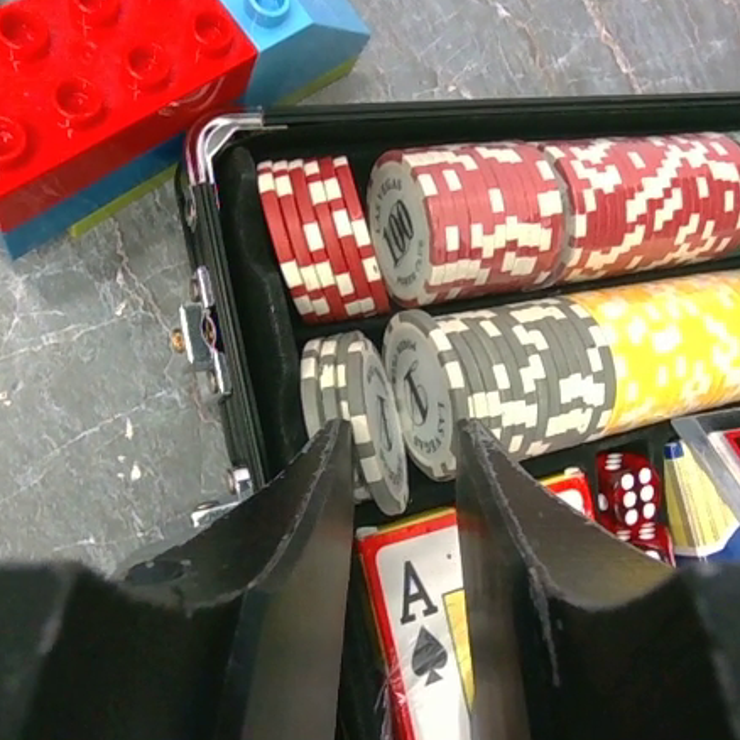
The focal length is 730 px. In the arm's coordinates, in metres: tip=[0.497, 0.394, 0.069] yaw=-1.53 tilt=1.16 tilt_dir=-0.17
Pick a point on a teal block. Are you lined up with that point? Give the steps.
Teal block: pixel (293, 16)
Going straight down, the gripper lands at: (377, 439)
Offset right in the picture ≈ -0.026 m
Offset up in the picture ≈ 0.092 m
Picture right, in the arm's axes = (cos(yaw), sin(yaw)) = (cos(-1.53), sin(-1.53)) = (0.041, -0.999)
Picture up, in the arm's axes = (-sin(yaw), cos(yaw)) = (0.999, 0.041)
Move = offset right · picture right + offset up · picture up = -0.026 · (0.041, -0.999) + 0.092 · (0.999, 0.041) = (0.091, 0.030) m
Target = tip + move = (0.497, 0.394) + (0.091, 0.030) = (0.588, 0.424) m
Distance to move = √(0.091² + 0.030²) = 0.096 m
Lined up (within 0.02 m)? 0.096 ≥ 0.02, so no
